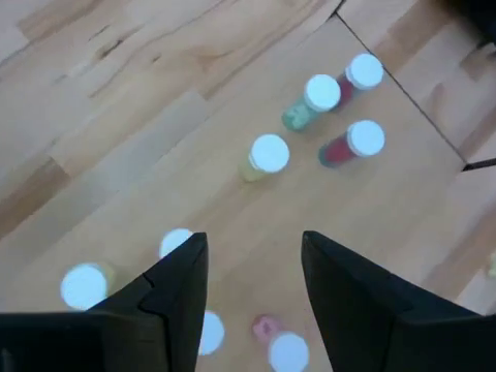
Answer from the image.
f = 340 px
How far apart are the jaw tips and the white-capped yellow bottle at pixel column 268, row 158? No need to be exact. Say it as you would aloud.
Thirteen centimetres

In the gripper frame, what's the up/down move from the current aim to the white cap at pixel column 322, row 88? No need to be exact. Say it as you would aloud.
Up: four centimetres

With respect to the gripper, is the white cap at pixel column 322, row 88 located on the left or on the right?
Right

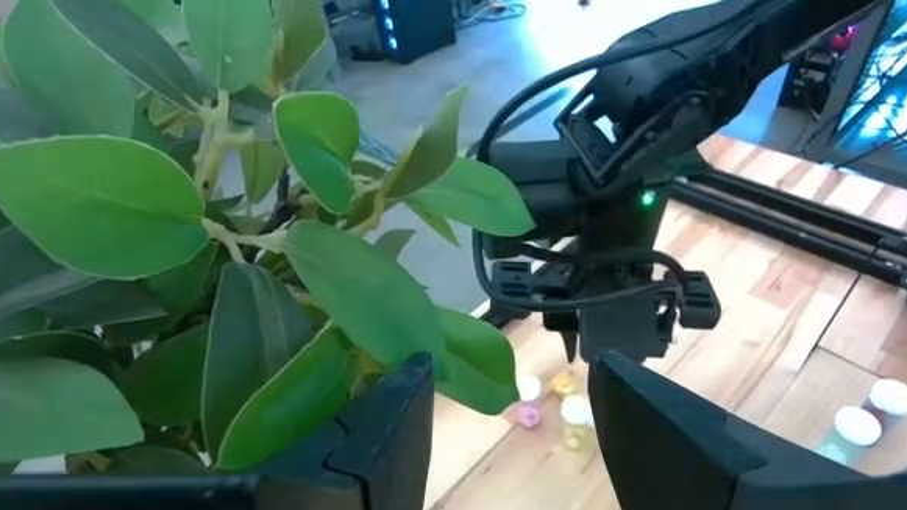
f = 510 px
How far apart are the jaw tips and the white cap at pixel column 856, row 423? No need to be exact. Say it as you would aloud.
Thirty-seven centimetres

